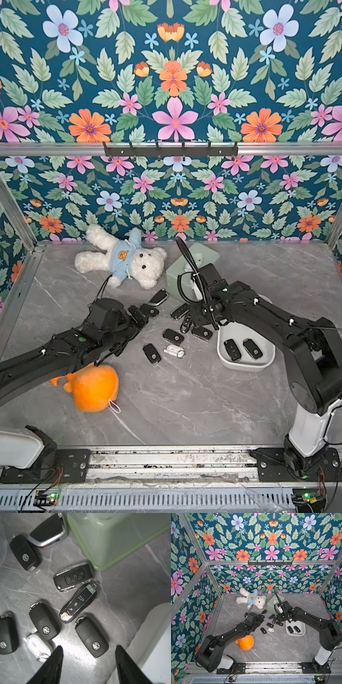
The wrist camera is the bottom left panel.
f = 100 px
Q1. am i left of the VW key at column 92, row 638
A1. Yes

Q2. Project the fingertip-to-VW key at column 92, row 638 vector onto the approach axis: how long is it, in m?
A2. 0.053 metres

